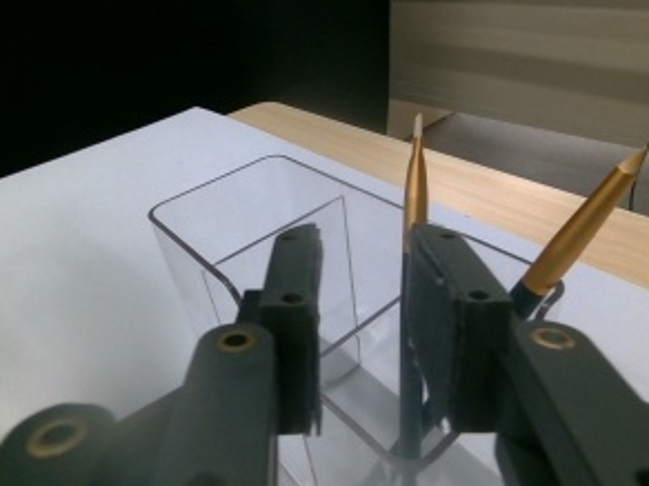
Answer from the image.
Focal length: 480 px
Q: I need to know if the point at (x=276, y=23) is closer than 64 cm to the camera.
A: no
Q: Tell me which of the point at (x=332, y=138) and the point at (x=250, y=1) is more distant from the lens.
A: the point at (x=250, y=1)
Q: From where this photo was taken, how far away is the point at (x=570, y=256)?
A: 11.4 cm
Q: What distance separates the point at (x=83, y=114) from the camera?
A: 74.4 cm
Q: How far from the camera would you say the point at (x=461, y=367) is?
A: 7.4 cm
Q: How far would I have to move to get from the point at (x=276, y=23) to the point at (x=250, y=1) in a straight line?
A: 7.9 cm
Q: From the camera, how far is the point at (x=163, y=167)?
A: 44.9 cm
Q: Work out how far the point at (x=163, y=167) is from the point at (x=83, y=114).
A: 39.4 cm
